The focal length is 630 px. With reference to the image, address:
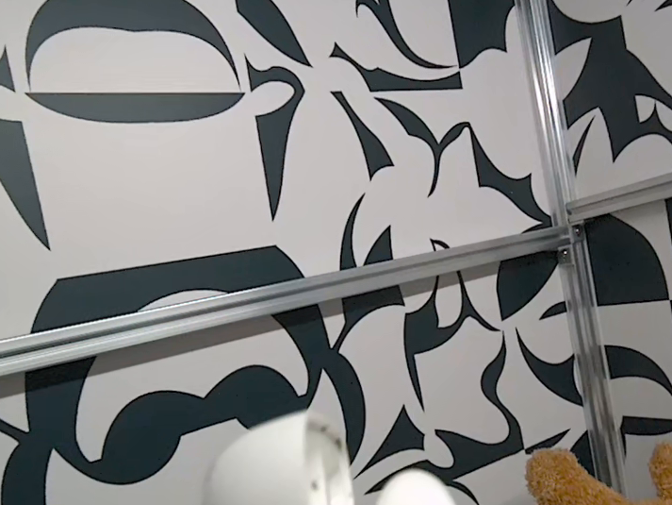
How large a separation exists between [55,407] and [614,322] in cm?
76.9

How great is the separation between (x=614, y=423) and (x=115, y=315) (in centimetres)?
75.6

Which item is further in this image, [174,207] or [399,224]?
[399,224]

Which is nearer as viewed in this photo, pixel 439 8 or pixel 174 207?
pixel 174 207

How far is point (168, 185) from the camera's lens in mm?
708

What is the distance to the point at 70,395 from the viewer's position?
63.9 centimetres

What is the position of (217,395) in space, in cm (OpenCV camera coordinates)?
(-12.4, 14.8, 70.5)

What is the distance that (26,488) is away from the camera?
610 millimetres

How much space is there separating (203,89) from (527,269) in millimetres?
528

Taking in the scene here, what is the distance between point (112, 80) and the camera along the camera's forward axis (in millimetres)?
696

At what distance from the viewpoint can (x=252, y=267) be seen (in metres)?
0.741

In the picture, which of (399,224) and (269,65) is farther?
(399,224)

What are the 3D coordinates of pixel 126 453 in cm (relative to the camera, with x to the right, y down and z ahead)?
(-20.4, 19.0, 65.4)

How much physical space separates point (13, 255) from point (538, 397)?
710mm

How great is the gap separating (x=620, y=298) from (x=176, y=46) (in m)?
0.693

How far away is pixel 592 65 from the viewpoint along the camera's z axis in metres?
0.933

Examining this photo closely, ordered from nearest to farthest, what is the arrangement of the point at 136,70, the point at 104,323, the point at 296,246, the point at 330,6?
1. the point at 104,323
2. the point at 136,70
3. the point at 296,246
4. the point at 330,6

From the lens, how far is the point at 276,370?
29.17 inches

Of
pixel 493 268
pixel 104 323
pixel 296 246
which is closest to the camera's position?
pixel 104 323

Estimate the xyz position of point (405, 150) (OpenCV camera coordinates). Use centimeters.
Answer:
(10.1, -12.7, 86.6)

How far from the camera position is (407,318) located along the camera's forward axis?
838mm

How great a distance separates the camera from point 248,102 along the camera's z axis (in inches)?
30.10

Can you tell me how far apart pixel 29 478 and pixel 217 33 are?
47.3 cm
